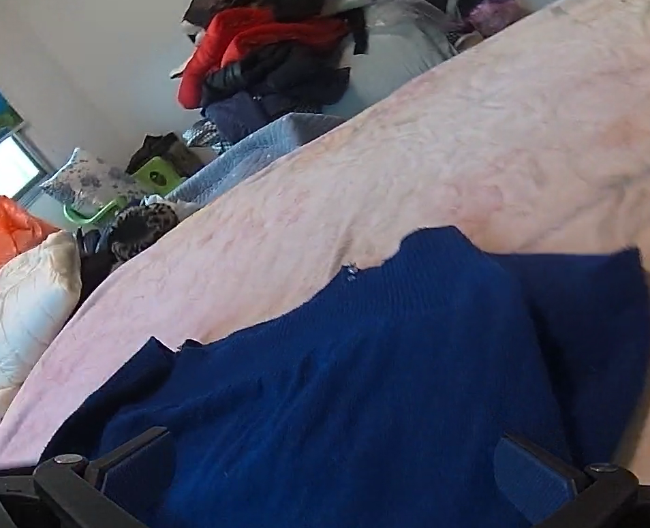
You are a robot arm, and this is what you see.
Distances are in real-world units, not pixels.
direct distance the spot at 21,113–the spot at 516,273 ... 305.1 cm.
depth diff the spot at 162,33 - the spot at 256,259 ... 196.4 cm.
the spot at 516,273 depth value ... 22.3 cm.
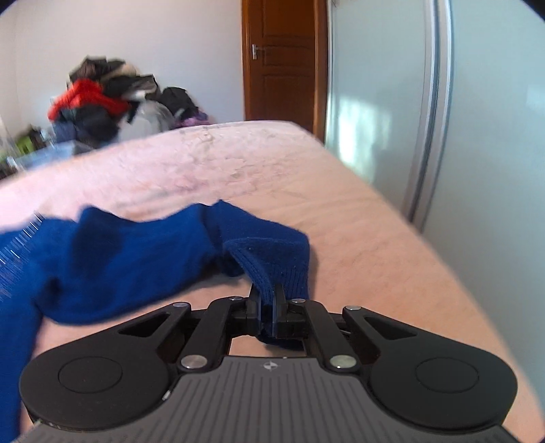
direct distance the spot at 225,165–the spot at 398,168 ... 62.5 cm.
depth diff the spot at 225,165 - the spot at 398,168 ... -39.1 cm.
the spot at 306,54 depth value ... 190.6 cm.
